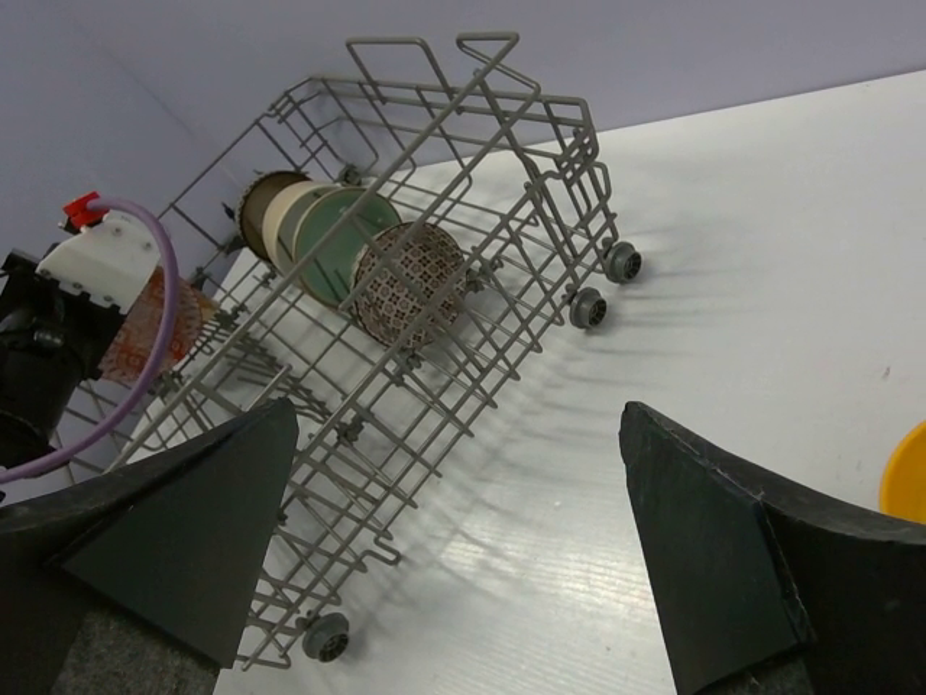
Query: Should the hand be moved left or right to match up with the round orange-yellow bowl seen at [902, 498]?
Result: right
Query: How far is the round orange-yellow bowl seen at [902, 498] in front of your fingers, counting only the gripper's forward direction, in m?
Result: 0.035m
